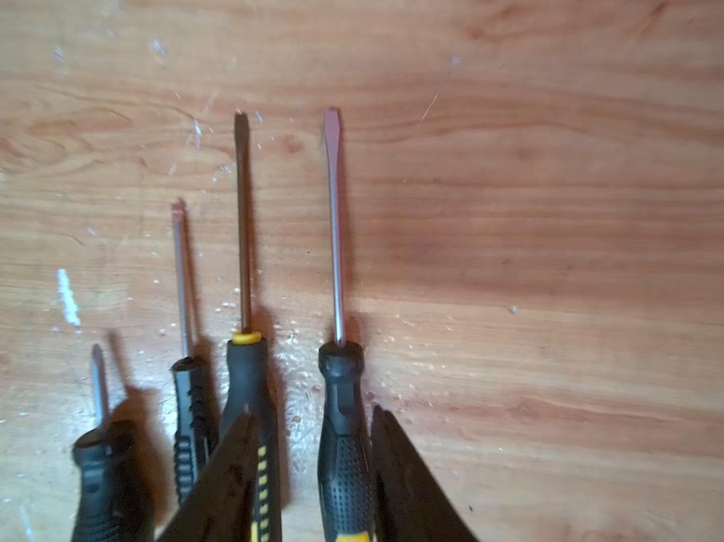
Prompt: How far above or below the gripper's pointing line does the black screwdriver at (342, 457) sit in the in-hand camera?
Response: down 2.0 inches

Prompt: Relative to the hand, does the black screwdriver at (342, 457) fall on the left or right?
Response: right

Prompt: Still short of the black screwdriver at (342, 457) after the jaws advance 2 inches straight ahead?
Response: no

